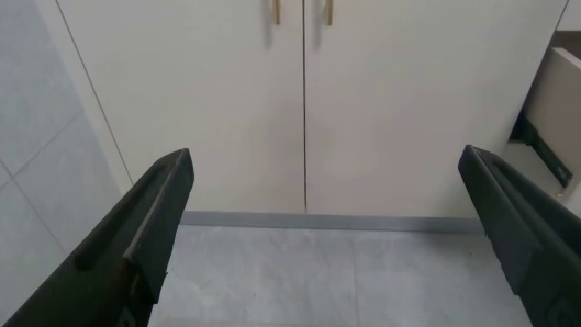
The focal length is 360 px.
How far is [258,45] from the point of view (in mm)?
647

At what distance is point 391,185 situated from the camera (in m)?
0.844

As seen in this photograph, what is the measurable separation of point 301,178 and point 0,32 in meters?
0.598

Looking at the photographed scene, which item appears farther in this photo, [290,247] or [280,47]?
[290,247]

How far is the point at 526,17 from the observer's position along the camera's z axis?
57.9cm

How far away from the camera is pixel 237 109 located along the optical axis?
73.3cm

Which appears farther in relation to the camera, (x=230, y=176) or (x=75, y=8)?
(x=230, y=176)

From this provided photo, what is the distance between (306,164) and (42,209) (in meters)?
0.518

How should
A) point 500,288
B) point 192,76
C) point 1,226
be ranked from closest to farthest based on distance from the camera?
point 1,226
point 192,76
point 500,288

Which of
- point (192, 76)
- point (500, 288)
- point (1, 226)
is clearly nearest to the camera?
point (1, 226)

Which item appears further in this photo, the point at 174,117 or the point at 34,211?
the point at 174,117

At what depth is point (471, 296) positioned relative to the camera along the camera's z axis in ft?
2.744

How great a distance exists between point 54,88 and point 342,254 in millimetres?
746

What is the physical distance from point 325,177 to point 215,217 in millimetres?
371

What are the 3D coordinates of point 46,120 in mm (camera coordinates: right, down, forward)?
(-438, -78, 649)

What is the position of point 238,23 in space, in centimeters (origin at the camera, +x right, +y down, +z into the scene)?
(-8.9, -24.1, 62.4)

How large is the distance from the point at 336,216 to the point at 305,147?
0.919 ft

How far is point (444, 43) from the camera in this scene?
617 millimetres

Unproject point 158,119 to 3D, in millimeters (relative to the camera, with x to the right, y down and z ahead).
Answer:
(-277, -93, 759)

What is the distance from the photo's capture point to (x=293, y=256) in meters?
0.956

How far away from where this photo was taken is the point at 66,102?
0.698 metres

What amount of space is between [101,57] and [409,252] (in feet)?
2.773

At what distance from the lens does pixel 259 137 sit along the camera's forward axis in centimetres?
77.5
